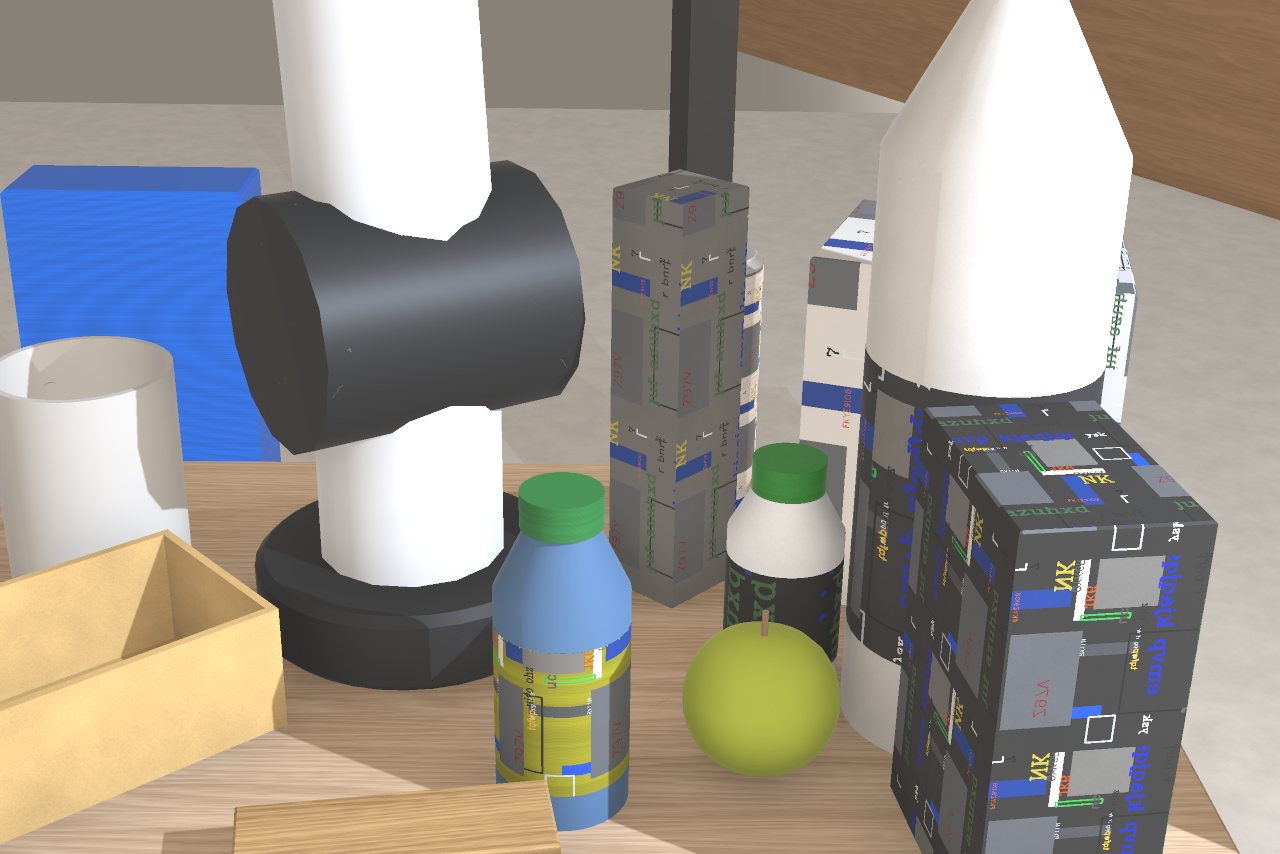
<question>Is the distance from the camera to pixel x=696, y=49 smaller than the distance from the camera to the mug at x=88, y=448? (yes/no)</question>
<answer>no</answer>
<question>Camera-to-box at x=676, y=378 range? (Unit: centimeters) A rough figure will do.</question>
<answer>72</answer>
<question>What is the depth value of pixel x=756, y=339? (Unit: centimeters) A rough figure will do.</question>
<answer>82</answer>
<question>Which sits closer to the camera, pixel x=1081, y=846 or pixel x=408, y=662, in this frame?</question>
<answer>pixel x=1081, y=846</answer>
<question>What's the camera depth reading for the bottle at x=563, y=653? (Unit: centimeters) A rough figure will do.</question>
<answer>59</answer>
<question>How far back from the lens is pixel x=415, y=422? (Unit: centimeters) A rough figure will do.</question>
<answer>68</answer>
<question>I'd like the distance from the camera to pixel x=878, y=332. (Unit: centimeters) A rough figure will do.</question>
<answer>62</answer>
